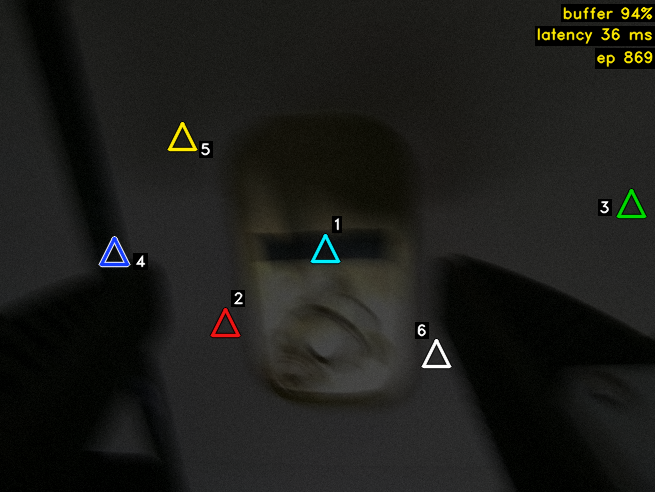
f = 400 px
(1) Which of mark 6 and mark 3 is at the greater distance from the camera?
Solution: mark 6
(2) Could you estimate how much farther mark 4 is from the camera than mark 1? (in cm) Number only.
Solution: 5.9
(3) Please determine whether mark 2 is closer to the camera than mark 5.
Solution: No.
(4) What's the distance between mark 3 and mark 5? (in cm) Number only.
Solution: 18.9
